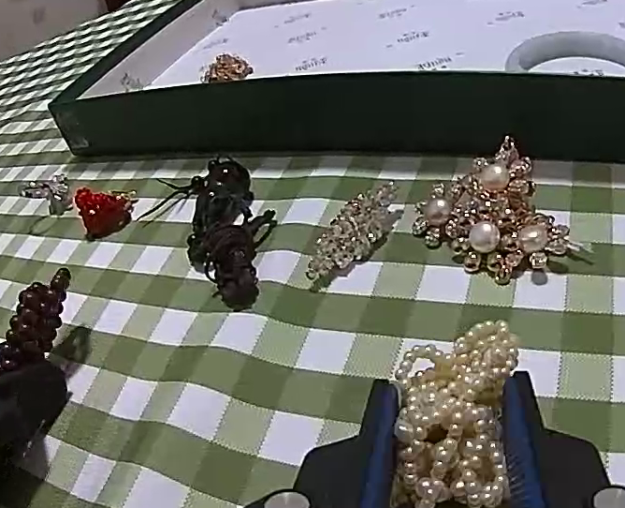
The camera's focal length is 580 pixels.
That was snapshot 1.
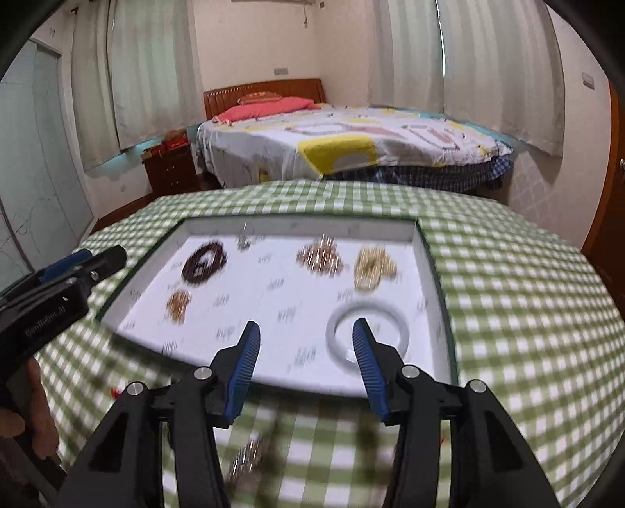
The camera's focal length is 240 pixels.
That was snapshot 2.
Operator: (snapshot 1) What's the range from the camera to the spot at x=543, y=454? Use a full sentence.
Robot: Relative to the camera, the spot at x=543, y=454 sits at a depth of 8.0 centimeters.
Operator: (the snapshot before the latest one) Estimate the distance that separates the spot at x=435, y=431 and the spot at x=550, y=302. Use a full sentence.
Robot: Going straight from the spot at x=435, y=431 to the spot at x=550, y=302 covers 6.0 centimeters.
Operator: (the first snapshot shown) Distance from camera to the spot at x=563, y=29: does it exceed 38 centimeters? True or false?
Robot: False
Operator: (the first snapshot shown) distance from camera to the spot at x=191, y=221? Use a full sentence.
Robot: Seen from the camera, the spot at x=191, y=221 lies at a depth of 22.7 centimeters.
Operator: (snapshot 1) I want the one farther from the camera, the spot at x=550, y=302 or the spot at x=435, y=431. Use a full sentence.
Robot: Depth comparison of the spot at x=550, y=302 and the spot at x=435, y=431: the farther is the spot at x=550, y=302.
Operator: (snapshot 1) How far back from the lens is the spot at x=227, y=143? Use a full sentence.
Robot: The spot at x=227, y=143 lies at roughly 25.5 centimeters from the camera.
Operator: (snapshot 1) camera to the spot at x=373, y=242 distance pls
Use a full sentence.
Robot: Measured from the camera, the spot at x=373, y=242 is 18.7 centimeters away.
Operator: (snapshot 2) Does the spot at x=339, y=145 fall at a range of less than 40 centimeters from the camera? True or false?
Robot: False
